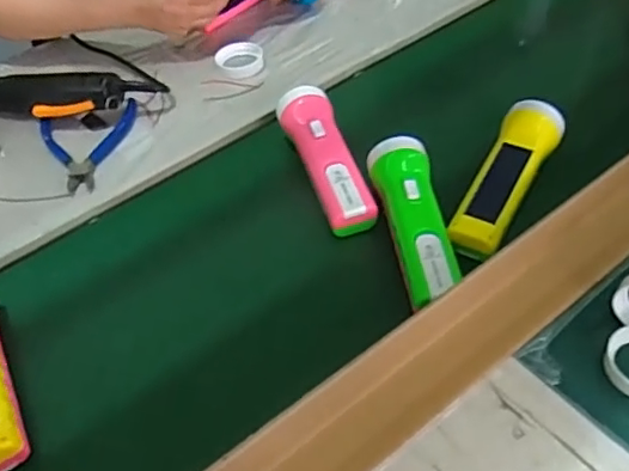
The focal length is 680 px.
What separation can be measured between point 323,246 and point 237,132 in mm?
183

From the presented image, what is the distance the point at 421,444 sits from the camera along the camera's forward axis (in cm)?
44.4

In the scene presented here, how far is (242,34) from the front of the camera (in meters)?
0.852

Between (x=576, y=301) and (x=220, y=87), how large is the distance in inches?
17.55

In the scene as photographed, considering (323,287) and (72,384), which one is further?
(323,287)

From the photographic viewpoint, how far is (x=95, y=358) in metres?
0.532

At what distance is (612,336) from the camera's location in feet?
1.591

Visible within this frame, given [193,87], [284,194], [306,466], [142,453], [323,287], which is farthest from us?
[193,87]

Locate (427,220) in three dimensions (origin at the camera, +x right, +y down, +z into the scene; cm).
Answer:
(9.2, -1.2, 55.0)

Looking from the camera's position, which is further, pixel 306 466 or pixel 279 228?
pixel 279 228

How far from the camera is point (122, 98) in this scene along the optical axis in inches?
28.35

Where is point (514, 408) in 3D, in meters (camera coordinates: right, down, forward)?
(0.136, 0.117, 0.457)

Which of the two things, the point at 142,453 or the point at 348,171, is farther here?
the point at 348,171

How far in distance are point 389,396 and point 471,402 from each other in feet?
0.186

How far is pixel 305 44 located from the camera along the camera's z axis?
79.7 cm

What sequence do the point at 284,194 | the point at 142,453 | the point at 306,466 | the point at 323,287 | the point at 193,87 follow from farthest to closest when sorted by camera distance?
the point at 193,87, the point at 284,194, the point at 323,287, the point at 142,453, the point at 306,466

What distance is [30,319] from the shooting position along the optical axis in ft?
1.834

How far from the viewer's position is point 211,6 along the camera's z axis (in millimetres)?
784

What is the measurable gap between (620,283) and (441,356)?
148 mm

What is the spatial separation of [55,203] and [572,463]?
494mm

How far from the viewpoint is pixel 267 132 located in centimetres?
70.5

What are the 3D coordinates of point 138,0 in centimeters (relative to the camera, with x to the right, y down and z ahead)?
(-19.8, -26.3, 75.7)

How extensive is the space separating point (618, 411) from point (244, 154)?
1.367 feet
